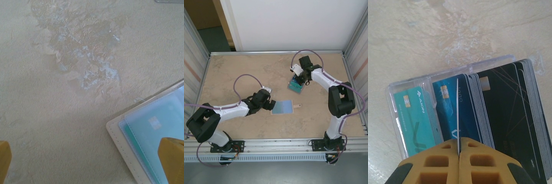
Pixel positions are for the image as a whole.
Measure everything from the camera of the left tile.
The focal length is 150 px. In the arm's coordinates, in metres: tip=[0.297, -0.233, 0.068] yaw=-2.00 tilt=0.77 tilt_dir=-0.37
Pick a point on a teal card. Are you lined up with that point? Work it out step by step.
Teal card: at (160, 128)
Where the gripper would land if lowered vertically: (85, 143)
Offset right in the picture ≈ 0.068 m
Offset up in the picture ≈ 0.014 m
Picture right, in the arm's axes = (cos(yaw), sin(yaw)) = (cos(-2.00), sin(-2.00)) = (-0.416, -0.909)
Picture up, in the arm's axes = (-sin(yaw), cos(yaw)) = (0.909, -0.416)
Move = offset right · picture right + offset up · picture up = 0.068 · (-0.416, -0.909) + 0.014 · (0.909, -0.416) = (-0.016, -0.068) m
Target = tip + move = (0.297, -0.233) + (-0.016, -0.068) = (0.281, -0.301) m
Distance to move = √((-0.016)² + (-0.068)²) = 0.070 m
Lined up (within 0.02 m)? 0.070 ≥ 0.02, so no
